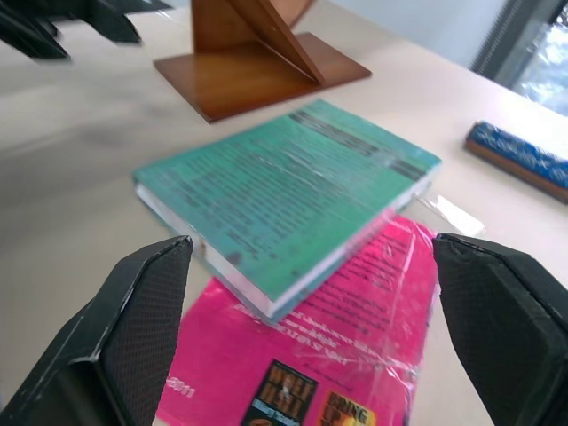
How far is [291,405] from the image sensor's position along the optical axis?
201 millimetres

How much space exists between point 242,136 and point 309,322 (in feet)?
0.625

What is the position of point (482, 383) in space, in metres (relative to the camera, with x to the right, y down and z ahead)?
(0.044, 0.036, 0.074)

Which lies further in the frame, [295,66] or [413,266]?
[295,66]

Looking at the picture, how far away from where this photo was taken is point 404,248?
292 mm

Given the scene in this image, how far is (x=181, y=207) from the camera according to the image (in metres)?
0.262

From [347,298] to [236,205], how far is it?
0.355 feet

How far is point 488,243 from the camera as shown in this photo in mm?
83

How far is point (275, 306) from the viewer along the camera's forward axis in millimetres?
221

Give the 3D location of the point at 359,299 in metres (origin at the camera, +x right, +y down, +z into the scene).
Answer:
(0.058, 0.062, 0.253)

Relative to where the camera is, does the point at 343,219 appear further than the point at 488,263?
Yes

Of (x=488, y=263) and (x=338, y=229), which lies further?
(x=338, y=229)

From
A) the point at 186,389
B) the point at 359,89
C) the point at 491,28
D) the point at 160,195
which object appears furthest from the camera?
the point at 491,28

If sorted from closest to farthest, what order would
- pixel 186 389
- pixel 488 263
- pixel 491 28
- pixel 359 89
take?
pixel 488 263 < pixel 186 389 < pixel 359 89 < pixel 491 28

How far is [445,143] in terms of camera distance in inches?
16.90

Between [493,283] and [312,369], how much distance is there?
0.167 m

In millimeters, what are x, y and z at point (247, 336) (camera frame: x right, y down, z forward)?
(-21, 81, 228)

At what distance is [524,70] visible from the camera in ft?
2.554

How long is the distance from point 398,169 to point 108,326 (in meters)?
0.310

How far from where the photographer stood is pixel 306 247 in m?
0.247

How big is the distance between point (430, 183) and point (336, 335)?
22.2cm

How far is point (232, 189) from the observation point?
0.285 metres

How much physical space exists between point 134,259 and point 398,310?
21.6cm
